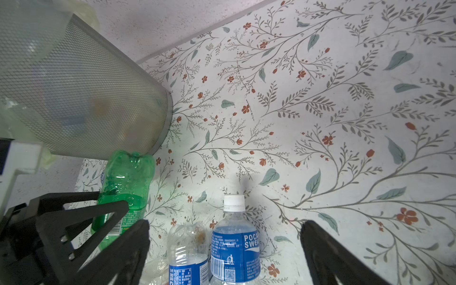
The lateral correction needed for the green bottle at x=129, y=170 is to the left.
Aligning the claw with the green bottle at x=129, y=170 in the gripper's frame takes 13.9 cm to the left and 5.0 cm down.
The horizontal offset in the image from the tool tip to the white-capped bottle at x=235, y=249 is 1.0 cm to the right.
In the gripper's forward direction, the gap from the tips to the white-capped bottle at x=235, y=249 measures 5.3 cm.
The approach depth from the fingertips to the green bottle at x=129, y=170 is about 12.0 cm.
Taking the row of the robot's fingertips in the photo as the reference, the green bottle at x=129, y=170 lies above it.
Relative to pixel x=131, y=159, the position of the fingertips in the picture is lower.
